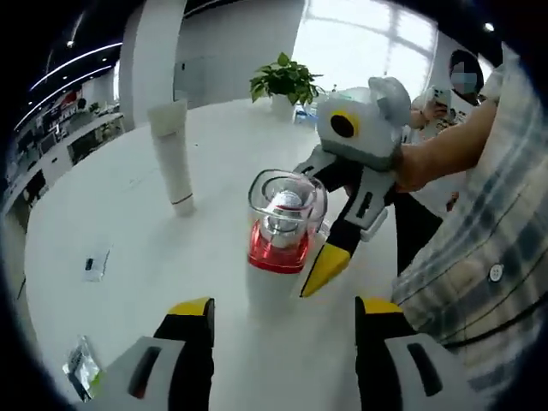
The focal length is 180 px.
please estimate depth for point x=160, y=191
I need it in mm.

315 mm.

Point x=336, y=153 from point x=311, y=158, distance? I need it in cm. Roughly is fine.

3 cm.

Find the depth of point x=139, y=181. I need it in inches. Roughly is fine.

13 in.

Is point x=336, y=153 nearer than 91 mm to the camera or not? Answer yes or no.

No.

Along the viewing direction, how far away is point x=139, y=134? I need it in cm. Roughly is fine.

56 cm.

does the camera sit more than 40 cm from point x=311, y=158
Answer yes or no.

No.

